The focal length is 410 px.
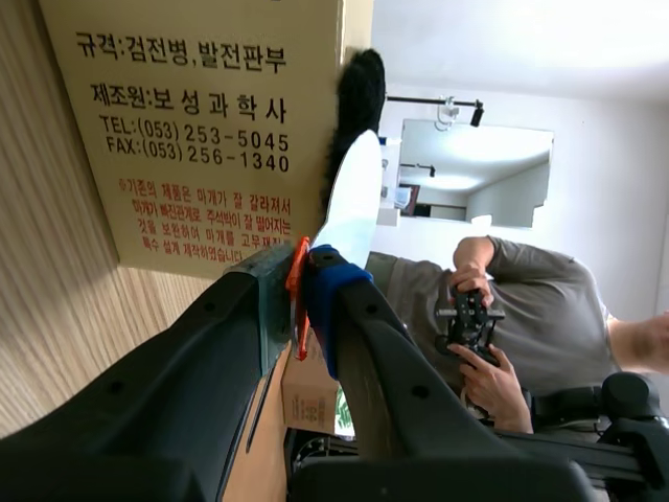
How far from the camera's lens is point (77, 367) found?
0.565ft

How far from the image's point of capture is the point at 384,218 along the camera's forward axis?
2188mm

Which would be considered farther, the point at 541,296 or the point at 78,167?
the point at 541,296

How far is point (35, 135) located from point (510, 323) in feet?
3.11

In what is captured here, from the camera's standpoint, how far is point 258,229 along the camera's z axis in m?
0.16

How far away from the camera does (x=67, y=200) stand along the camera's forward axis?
156mm

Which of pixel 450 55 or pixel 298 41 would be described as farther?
pixel 450 55

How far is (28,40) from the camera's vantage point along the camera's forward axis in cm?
13.2

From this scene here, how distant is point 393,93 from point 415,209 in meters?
0.72

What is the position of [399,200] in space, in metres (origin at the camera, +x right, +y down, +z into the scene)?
(0.353, -0.289, 2.460)

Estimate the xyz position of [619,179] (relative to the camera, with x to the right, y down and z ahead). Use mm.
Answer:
(1559, -387, 2261)

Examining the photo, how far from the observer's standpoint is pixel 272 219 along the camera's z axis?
0.526 feet

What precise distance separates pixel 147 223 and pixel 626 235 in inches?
105.77

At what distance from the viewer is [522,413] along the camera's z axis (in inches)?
26.59

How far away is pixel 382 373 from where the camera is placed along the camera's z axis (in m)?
0.07

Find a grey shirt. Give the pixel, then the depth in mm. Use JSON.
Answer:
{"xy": [544, 303], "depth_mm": 921}

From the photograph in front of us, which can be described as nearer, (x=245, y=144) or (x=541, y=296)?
(x=245, y=144)

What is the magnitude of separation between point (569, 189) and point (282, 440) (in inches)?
88.89
